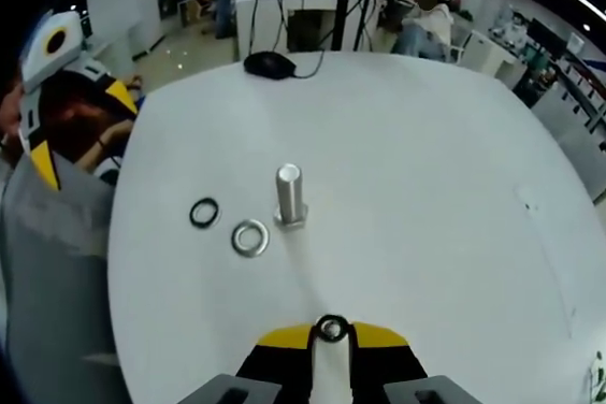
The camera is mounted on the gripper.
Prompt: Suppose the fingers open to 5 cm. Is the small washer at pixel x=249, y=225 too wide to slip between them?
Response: No.

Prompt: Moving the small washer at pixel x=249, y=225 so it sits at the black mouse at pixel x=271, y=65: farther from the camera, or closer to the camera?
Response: Farther.

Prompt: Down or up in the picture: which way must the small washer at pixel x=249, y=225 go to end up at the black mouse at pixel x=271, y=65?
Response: Up.

